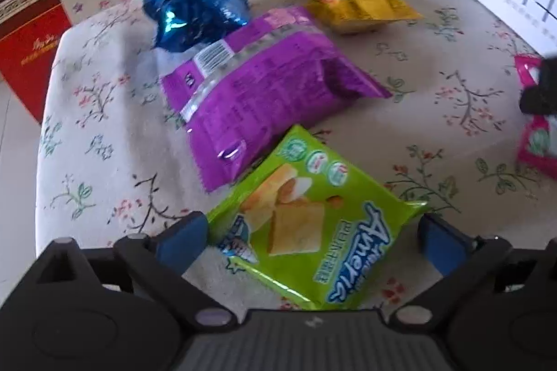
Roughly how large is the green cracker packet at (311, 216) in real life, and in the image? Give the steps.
True size ≈ 6.2 cm
Edges: (266, 284), (348, 163)
Apparent size = sqrt((348 - 266)^2 + (284 - 163)^2) = 146 px
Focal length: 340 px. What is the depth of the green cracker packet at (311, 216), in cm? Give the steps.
Distance from the camera = focal length * true size / apparent size = 340 * 6.2 / 146 = 14.4 cm
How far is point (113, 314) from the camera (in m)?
0.053
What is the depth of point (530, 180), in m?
0.166
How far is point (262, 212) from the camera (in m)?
0.145
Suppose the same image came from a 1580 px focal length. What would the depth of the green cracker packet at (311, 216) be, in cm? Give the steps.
Distance from the camera = focal length * true size / apparent size = 1580 * 6.2 / 146 = 67.1 cm
